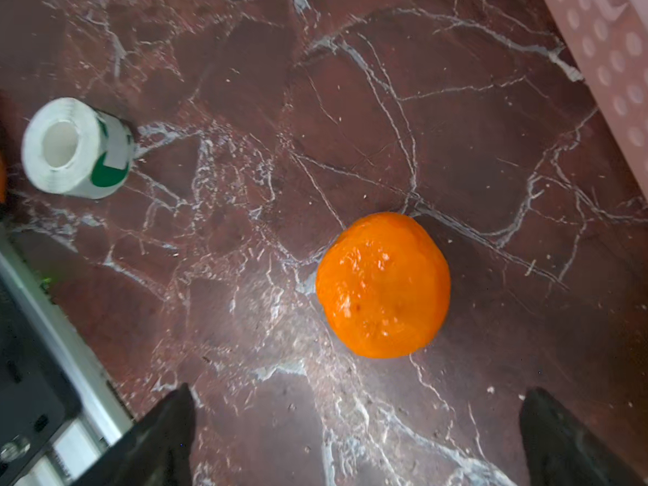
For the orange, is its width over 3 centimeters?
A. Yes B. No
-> A
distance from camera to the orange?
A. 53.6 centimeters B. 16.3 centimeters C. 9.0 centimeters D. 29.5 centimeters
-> B
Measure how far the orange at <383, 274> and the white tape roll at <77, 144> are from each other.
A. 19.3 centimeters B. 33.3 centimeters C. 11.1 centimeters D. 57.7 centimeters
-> A
